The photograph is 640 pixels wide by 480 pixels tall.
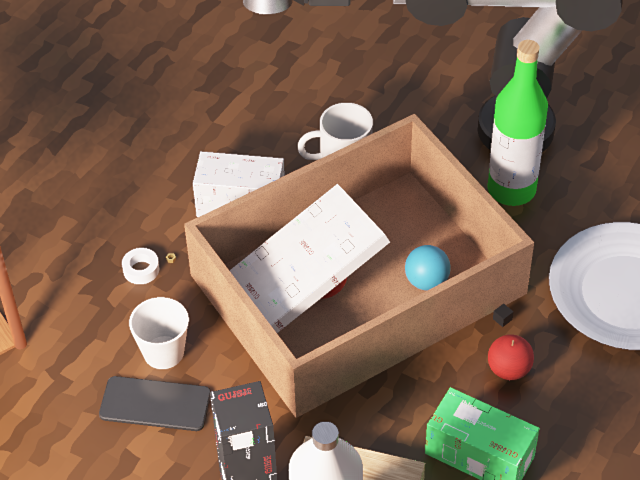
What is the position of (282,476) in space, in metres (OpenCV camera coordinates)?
(-0.051, 0.320, 2.132)

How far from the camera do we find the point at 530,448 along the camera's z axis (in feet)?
6.846

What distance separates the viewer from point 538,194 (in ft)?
8.013

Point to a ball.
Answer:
(427,267)

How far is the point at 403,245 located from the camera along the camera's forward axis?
7.804 feet

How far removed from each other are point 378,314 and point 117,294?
0.388 m

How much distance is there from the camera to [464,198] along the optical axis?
2339 mm

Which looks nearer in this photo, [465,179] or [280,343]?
[280,343]

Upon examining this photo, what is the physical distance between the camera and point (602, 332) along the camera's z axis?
225.8 cm

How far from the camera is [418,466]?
2076 millimetres

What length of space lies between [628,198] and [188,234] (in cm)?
69.0

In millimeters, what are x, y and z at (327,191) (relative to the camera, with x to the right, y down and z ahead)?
(11, -73, 2382)

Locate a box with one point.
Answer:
(244,433)

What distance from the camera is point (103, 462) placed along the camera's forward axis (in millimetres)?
2151

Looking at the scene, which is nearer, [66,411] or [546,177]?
[66,411]

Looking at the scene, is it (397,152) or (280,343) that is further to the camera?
(397,152)

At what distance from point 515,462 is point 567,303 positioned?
0.325 m

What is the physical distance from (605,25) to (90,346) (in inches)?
34.33

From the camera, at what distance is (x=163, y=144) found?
252.2cm
